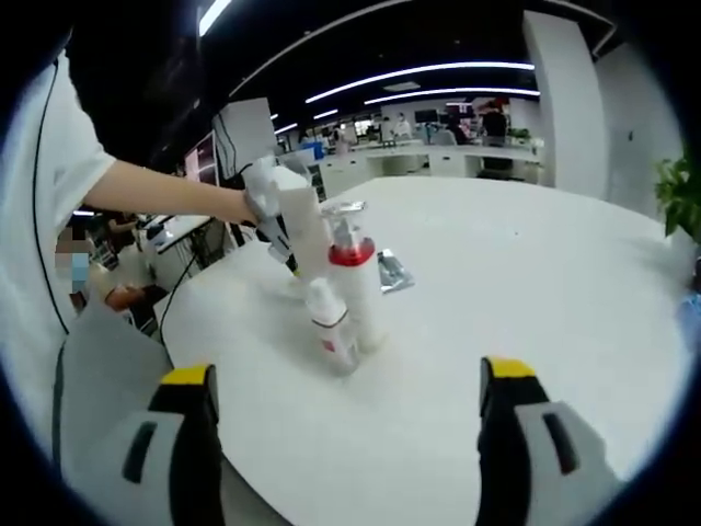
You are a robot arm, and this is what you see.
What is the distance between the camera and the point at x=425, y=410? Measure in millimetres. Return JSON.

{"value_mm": 175}

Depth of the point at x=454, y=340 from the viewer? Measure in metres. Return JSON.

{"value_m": 0.239}

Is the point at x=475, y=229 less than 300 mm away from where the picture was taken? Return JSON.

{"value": false}

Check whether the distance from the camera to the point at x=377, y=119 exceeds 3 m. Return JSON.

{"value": true}

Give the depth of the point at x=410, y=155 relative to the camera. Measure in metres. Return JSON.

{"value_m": 2.244}

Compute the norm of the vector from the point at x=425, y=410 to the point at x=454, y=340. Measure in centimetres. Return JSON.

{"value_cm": 9.5}

